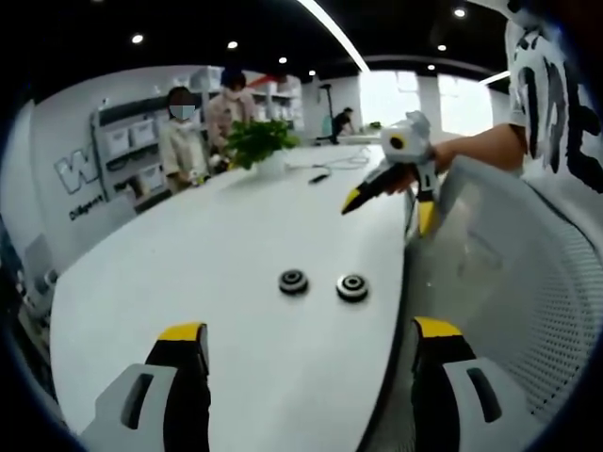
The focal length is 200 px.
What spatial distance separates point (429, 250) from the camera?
296 millimetres

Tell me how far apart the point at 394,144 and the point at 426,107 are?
5.17 meters

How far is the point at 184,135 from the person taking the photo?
1.09 metres

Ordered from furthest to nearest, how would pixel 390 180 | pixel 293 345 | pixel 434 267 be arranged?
1. pixel 390 180
2. pixel 434 267
3. pixel 293 345

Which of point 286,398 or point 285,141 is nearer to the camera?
point 286,398

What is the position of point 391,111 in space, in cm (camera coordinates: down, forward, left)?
(-288.8, 388.6, -203.4)

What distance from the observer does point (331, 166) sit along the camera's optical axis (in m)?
1.01

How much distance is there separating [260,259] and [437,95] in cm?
557.5

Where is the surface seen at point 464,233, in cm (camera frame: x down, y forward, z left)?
(0.2, 21.8, -22.2)

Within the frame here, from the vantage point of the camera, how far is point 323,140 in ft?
7.00

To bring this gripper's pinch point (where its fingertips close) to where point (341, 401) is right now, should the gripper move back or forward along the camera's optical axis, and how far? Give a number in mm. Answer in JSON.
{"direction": "forward", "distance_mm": 25}

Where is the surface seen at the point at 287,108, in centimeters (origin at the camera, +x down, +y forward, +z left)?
(-265.9, 374.4, 41.0)

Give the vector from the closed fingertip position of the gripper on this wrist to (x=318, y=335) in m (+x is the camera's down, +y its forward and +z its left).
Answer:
(0.065, 0.101, -0.011)

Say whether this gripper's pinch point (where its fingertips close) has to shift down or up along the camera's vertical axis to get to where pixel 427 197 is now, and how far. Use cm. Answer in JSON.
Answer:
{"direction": "up", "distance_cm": 11.0}

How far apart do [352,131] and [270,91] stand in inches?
78.00

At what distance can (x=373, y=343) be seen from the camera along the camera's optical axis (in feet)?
0.64

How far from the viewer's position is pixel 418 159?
260mm

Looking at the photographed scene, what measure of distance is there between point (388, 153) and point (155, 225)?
2.649ft

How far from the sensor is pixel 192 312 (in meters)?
0.26

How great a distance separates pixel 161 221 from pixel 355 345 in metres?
0.80

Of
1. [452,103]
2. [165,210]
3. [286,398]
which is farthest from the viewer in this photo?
[452,103]

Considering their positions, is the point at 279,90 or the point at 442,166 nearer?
the point at 442,166

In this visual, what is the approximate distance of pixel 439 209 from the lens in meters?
0.29

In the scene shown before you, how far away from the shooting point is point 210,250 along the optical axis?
0.41 metres

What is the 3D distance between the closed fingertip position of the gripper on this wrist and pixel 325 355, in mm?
111

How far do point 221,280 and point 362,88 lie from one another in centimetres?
532.2

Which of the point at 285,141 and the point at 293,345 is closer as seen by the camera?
the point at 293,345
